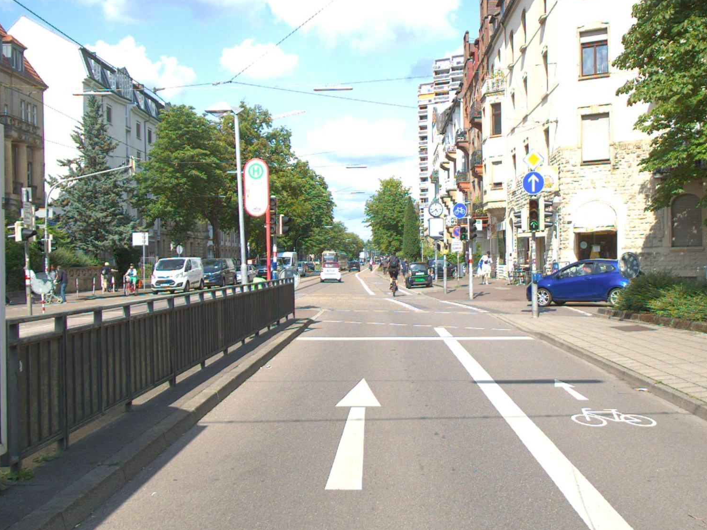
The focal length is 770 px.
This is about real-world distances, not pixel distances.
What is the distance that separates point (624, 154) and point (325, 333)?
20.1m

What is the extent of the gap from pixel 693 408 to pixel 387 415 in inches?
128

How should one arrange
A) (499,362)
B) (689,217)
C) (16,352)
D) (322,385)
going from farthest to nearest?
(689,217) → (499,362) → (322,385) → (16,352)

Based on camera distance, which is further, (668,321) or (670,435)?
(668,321)

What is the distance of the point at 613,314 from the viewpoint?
1899 cm

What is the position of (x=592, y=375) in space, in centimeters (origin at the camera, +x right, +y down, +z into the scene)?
(321, 142, 1018)

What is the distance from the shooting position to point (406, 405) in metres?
8.03

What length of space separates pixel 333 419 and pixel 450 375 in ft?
10.5

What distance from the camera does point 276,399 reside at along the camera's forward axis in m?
8.43

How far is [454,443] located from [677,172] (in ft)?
76.5

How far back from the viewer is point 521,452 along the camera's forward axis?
19.9ft

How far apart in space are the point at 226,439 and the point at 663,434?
383 cm

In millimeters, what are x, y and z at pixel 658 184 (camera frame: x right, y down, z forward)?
(11743, -2948, 28950)

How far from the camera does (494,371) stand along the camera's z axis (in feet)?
35.2

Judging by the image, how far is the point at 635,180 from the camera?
31208 mm

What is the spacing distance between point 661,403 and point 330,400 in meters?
3.57

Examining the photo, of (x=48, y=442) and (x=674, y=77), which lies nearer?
(x=48, y=442)

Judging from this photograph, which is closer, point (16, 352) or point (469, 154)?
point (16, 352)

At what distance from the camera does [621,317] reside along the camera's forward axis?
59.4 feet

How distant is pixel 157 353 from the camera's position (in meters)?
7.95

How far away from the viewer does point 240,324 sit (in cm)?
1236

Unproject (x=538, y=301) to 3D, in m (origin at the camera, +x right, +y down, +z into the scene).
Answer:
(6.04, 1.12, 24.71)

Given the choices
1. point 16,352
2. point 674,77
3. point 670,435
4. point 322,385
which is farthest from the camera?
point 674,77
